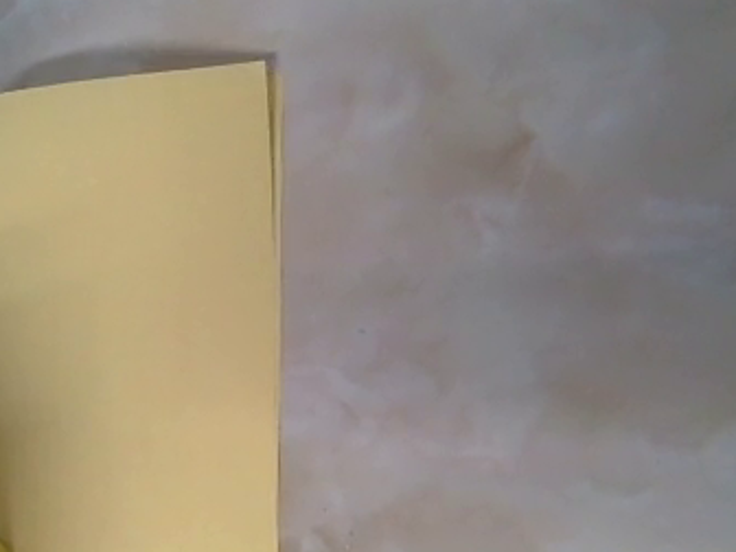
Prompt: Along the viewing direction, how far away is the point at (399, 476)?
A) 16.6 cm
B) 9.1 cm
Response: A

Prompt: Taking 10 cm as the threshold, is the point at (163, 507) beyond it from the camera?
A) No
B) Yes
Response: B

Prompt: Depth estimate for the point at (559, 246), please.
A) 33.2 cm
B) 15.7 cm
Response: B

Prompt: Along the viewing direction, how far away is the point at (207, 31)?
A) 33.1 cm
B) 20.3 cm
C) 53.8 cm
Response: B

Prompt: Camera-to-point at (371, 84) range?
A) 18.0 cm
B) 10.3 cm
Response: A

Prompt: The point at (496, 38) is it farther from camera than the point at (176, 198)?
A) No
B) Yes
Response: A

